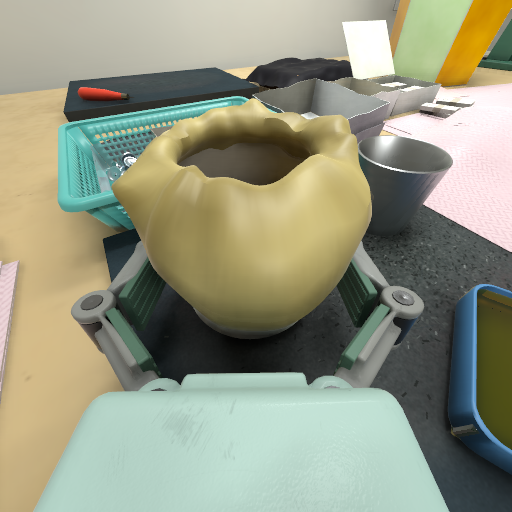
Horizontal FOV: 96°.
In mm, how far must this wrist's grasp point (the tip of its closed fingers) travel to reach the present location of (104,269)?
130

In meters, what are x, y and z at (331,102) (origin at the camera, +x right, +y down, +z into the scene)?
(0.132, -0.269, 0.403)

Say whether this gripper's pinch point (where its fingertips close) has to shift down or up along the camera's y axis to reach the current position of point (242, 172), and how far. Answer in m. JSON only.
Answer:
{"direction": "up", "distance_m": 0.051}

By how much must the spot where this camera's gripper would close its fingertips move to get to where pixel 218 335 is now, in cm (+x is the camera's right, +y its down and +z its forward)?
(-1.9, 5.0, 0.3)

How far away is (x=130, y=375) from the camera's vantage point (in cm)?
7.4

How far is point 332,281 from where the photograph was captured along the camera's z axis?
7.2 centimetres

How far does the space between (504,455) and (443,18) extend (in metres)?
0.793

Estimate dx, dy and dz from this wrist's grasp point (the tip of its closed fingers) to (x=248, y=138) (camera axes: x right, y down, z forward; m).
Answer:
(-0.001, -0.062, -0.012)

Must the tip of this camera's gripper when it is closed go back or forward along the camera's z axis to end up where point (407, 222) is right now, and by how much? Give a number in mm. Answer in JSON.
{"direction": "forward", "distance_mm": 56}

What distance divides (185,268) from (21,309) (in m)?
0.178

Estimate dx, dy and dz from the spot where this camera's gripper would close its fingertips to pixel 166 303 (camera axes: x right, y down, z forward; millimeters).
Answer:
(-57, 34, 19)

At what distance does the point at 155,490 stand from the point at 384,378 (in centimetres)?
12.3

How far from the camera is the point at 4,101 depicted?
1.754ft

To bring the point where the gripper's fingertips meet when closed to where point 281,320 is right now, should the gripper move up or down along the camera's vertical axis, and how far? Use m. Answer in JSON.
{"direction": "down", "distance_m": 0.020}

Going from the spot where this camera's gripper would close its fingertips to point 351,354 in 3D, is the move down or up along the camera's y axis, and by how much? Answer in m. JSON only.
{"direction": "down", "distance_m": 0.033}

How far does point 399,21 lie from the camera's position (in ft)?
1.909

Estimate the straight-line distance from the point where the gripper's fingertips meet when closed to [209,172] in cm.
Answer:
5.4

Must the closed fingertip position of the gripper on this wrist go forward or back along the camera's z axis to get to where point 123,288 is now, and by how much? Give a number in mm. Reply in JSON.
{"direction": "back", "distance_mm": 39}

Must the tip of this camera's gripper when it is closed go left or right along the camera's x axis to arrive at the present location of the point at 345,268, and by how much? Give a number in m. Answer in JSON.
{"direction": "right", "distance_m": 0.033}

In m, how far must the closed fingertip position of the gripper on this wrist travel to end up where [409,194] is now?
0.125
